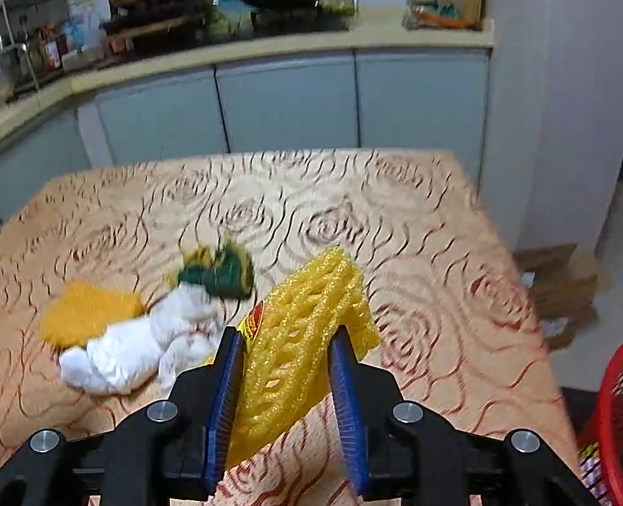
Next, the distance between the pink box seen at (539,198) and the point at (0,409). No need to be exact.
I can't see the pink box here.
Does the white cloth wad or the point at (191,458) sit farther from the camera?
The white cloth wad
